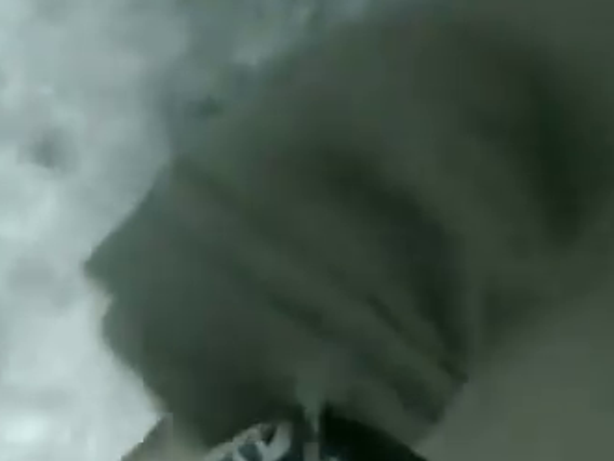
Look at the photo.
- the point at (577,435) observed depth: 0.141 m
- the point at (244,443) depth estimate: 0.118 m
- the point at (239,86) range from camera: 0.133 m
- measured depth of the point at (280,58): 0.131 m
